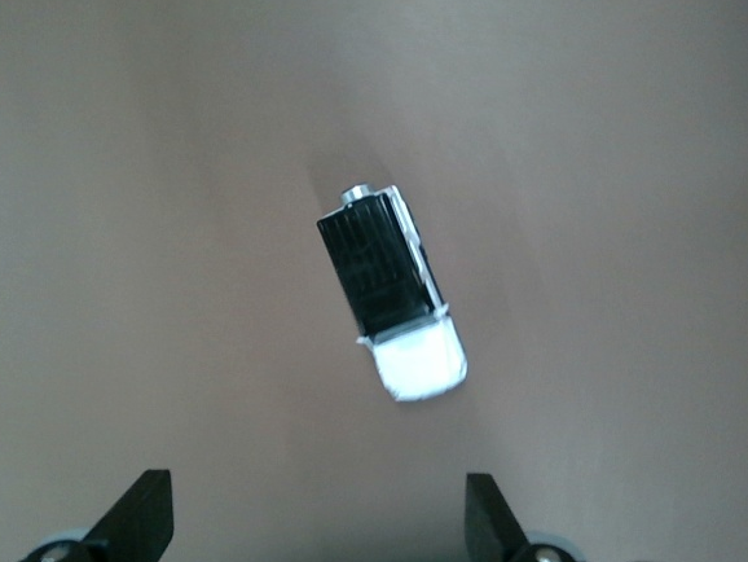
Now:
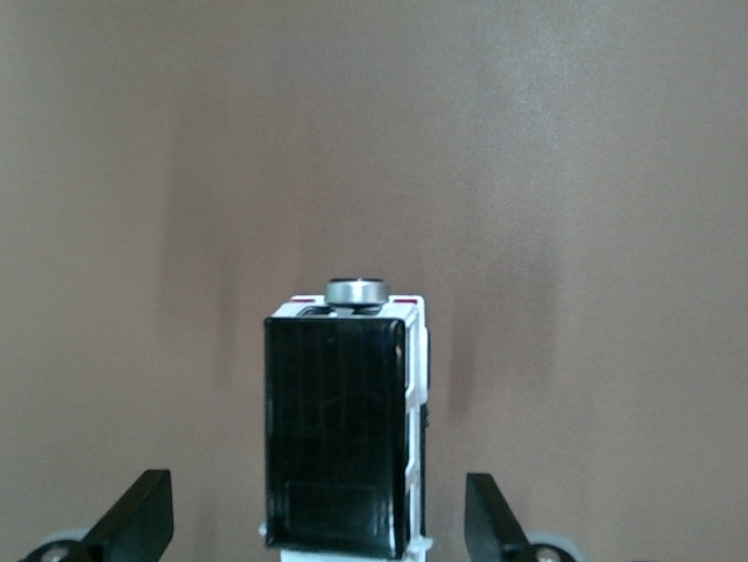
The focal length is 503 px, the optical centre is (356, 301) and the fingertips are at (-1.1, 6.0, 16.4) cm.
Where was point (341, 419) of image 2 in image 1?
[373, 255]
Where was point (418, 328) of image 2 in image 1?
[398, 200]
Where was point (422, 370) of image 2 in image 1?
[409, 222]
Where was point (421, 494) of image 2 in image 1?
[434, 286]
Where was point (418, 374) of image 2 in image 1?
[407, 223]
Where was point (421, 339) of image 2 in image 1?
[402, 206]
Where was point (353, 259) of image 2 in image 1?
[348, 181]
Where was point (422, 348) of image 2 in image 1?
[404, 211]
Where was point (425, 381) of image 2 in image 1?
[410, 230]
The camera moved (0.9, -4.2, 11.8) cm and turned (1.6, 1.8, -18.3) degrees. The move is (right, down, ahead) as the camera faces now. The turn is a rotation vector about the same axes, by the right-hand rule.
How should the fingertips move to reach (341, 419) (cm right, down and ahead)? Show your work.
In image 1: (373, 255)
Lens distortion: small
Without the rotation = (373, 255) rotated by (-1.6, -1.8, 18.3) degrees = (369, 274)
Parallax in y = 274 - 419 = -145 px
Pixels from centre = 274 - 301 = -27 px
Depth = (focal length * move down - pixels from centre * move ahead) / parallax = (503 * (-4.2) - (-27) * 11.8) / (-145) = (-2112.6 - (-318.6)) / (-145) = -1794 / (-145) = 12.4 cm
Right of the camera = (x - centre x) * depth / focal length = (341 - 356) * 12.4 / 503 = -0.4 cm
Down from the camera = (y - centre y) * depth / focal length = (419 - 301) * 12.4 / 503 = 2.9 cm
From the fingertips = (right, down, depth) - fingertips = (-0.4, 2.9, 12.4) - (-1.1, 6.0, 16.4) = (0.7, -3.1, -4.0) cm
Between the fingers? no
